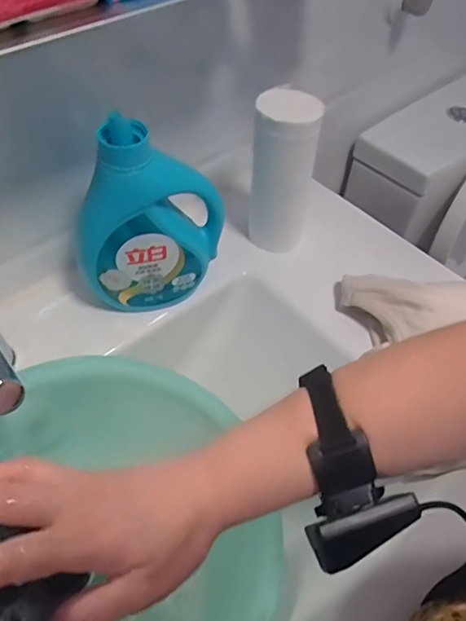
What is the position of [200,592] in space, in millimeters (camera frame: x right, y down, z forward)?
(-33, 285, 497)

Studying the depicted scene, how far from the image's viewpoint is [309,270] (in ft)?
2.17

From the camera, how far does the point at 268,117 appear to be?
0.49 m

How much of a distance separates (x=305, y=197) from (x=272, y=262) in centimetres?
9.5

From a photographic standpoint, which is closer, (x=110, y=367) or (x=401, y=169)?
(x=110, y=367)

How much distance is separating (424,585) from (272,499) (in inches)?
7.77

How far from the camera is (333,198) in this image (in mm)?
697

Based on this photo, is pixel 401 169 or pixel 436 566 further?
pixel 401 169

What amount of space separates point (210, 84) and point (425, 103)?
1.639ft

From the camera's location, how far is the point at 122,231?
473mm

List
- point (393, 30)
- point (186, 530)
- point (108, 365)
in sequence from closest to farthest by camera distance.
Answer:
1. point (186, 530)
2. point (108, 365)
3. point (393, 30)

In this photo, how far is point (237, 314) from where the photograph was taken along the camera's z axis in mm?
649

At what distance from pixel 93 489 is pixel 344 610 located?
256mm

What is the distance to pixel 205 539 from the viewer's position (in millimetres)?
282

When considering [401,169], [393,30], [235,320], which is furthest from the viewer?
[401,169]

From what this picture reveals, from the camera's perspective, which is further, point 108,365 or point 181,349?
point 181,349

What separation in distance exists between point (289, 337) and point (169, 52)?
36.5 centimetres

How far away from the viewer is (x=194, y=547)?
27.8cm

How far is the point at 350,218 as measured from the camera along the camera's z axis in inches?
26.31

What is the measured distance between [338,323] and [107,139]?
36.3 centimetres

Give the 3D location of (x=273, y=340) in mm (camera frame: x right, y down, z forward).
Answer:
(53, 39, 640)

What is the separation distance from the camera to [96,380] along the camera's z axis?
1.692ft

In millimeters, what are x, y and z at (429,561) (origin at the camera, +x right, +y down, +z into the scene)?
(160, 203, 398)
